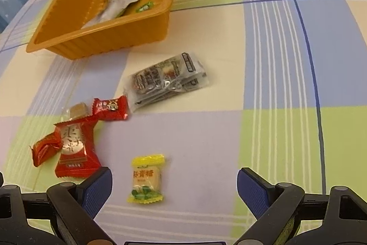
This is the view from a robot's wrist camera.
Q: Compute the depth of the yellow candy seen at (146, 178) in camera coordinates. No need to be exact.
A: Roughly 21 cm from the viewpoint.
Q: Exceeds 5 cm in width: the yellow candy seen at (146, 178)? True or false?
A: False
